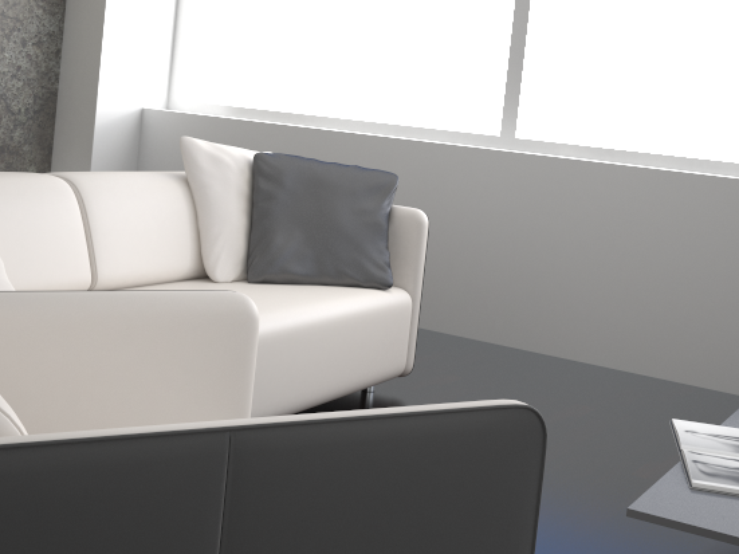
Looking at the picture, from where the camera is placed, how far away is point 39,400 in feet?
6.10

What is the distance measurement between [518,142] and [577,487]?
2401 millimetres

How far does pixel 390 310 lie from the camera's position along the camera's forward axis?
13.3ft

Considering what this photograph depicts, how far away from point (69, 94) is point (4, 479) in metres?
5.28

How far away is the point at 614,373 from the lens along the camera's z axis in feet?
16.5

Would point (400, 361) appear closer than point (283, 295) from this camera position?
No

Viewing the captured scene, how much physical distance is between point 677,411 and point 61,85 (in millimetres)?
3563

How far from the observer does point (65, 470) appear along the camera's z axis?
114 centimetres

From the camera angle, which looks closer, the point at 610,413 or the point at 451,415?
the point at 451,415

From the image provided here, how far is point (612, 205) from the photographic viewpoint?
507 cm

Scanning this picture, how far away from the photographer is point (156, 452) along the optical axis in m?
1.20

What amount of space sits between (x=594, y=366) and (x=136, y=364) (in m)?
3.45

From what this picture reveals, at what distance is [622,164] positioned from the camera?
16.7 ft

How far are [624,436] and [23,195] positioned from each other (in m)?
2.10

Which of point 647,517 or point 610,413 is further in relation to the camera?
point 610,413

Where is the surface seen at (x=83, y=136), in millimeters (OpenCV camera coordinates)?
(-1486, -732, 6075)

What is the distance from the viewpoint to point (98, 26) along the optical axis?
19.6ft

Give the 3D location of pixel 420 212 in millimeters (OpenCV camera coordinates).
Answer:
(181, -230, 4201)

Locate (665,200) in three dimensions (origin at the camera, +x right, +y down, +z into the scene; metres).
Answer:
(1.24, -0.32, 4.95)

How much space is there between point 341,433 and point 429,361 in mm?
3547

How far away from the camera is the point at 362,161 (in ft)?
18.6

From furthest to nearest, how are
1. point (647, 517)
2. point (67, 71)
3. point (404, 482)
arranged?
point (67, 71) > point (647, 517) > point (404, 482)

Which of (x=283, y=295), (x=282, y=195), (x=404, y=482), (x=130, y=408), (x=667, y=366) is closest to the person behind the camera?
(x=404, y=482)
